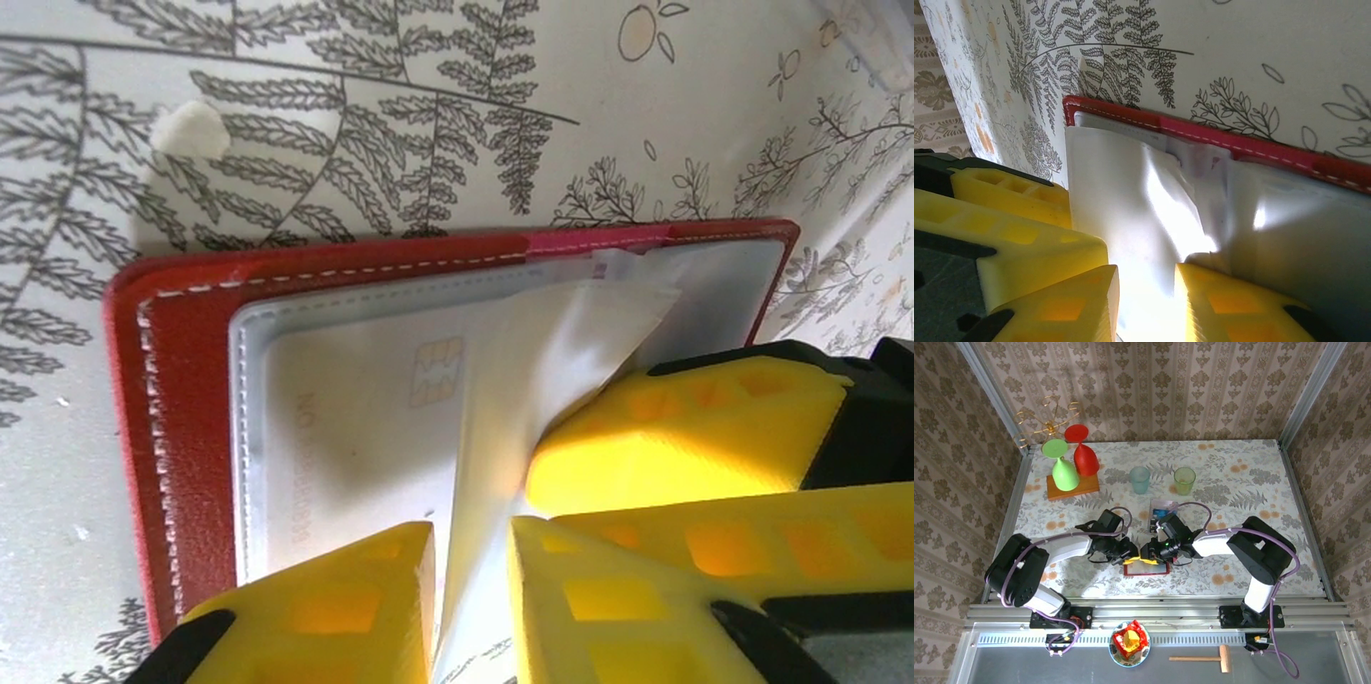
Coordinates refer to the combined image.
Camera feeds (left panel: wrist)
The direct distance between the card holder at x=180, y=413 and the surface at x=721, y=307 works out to 12.8 centimeters.
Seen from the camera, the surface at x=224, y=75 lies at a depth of 5.6 centimeters.
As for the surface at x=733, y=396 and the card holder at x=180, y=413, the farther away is the surface at x=733, y=396.
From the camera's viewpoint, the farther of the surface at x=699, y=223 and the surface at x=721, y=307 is the surface at x=721, y=307.
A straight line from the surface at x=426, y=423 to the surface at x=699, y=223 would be 7.7 centimeters long.
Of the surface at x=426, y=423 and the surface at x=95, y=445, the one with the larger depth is the surface at x=426, y=423.
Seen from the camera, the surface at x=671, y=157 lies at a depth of 10.7 centimeters.
